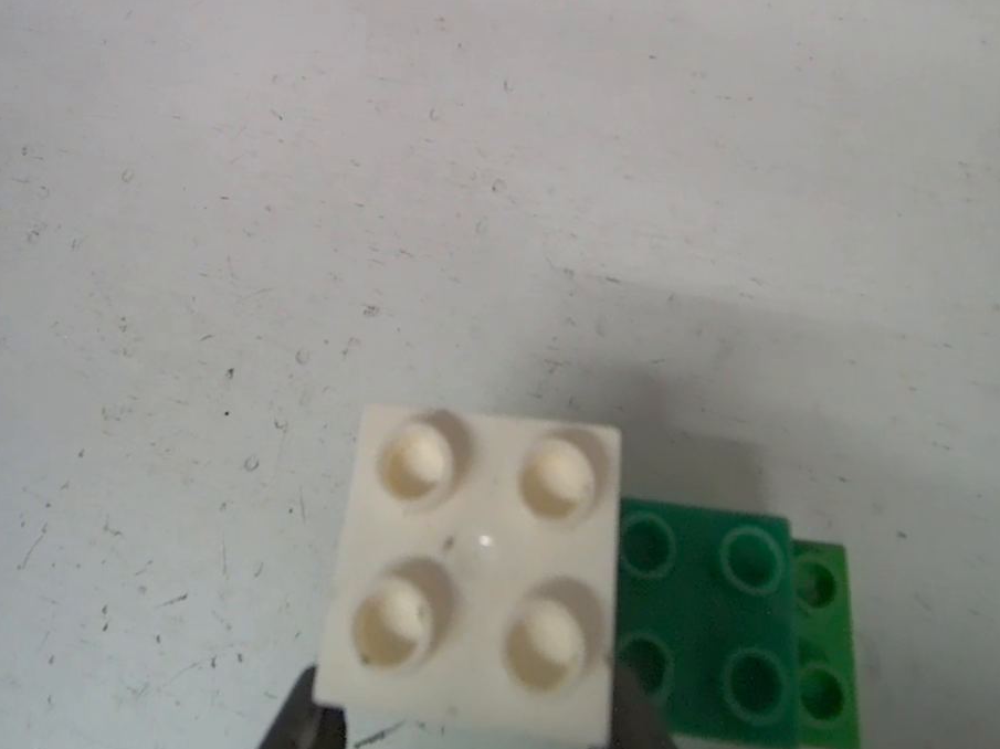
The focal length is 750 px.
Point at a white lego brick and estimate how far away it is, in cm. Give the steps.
Location: (467, 622)
Edge pixels: (340, 546), (614, 589)
Size in pixels = sqrt((614 - 340)^2 + (589 - 546)^2) = 277 px
Actual size ≈ 3.2 cm
Depth = focal length * actual size / size in pixels = 750 * 3.2 / 277 = 8.7 cm
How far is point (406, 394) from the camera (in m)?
0.196
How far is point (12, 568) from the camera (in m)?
0.188
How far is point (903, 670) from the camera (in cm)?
16.1
